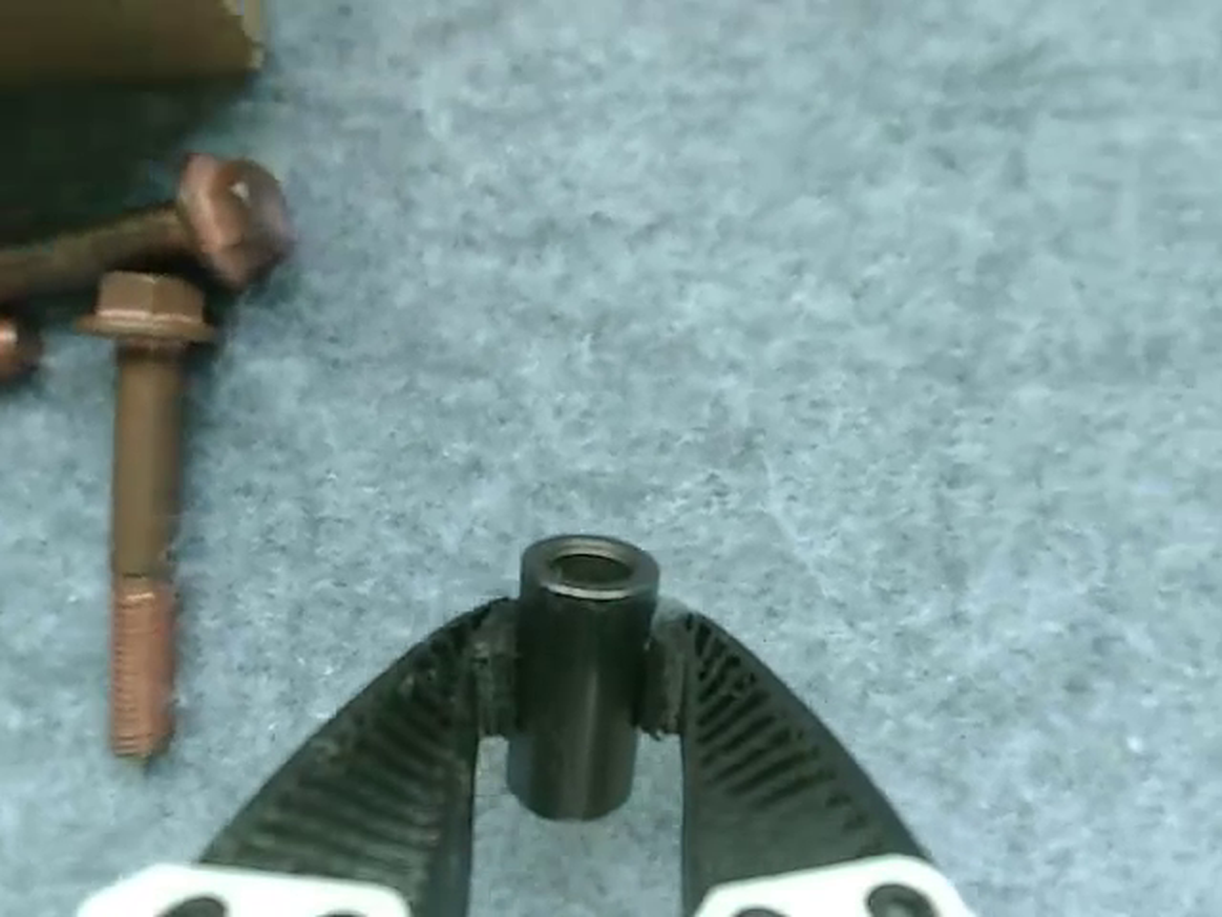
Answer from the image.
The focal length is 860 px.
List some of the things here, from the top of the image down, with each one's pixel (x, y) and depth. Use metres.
copper hex bolt: [230, 216], 0.127 m
copper hex bolt: [151, 319], 0.126 m
copper hex bolt: [20, 346], 0.136 m

